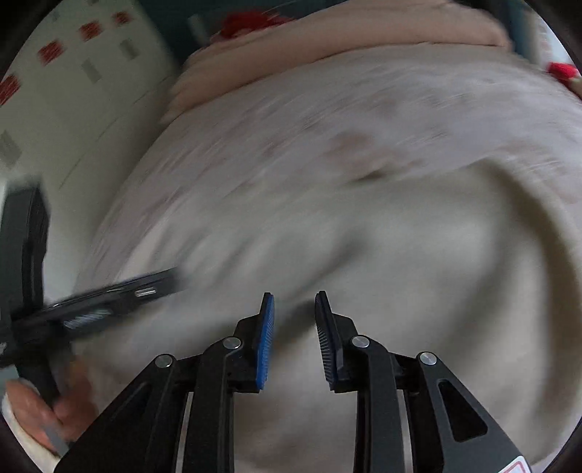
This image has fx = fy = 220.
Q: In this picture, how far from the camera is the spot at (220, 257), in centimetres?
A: Roughly 23.6 cm
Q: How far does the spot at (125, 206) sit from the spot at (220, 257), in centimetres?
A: Roughly 48.7 cm
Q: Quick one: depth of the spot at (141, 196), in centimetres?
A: Roughly 46.7 cm
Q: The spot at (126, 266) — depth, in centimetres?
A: Roughly 32.6 cm
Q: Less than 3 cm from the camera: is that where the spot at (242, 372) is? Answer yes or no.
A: No
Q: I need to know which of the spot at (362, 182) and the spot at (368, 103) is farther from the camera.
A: The spot at (368, 103)
